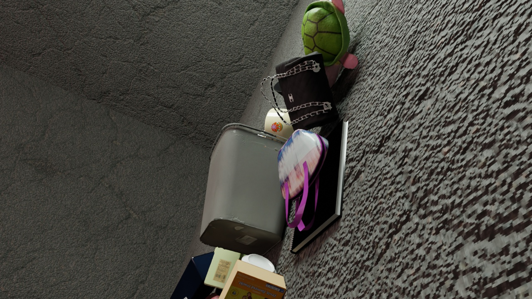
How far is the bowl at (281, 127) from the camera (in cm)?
91.7
